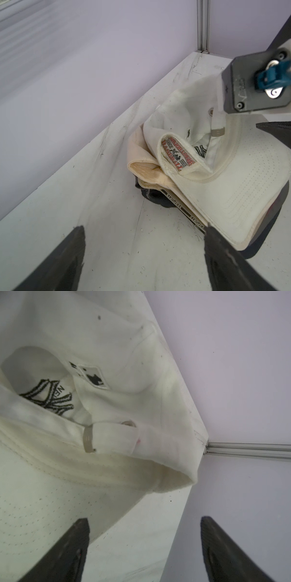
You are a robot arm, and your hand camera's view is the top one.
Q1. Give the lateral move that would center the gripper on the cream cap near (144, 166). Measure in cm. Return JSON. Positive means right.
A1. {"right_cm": -0.3}

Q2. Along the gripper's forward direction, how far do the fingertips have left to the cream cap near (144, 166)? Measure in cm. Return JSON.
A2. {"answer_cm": 10.4}

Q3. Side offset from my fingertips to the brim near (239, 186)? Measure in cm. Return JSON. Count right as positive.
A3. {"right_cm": 13.8}

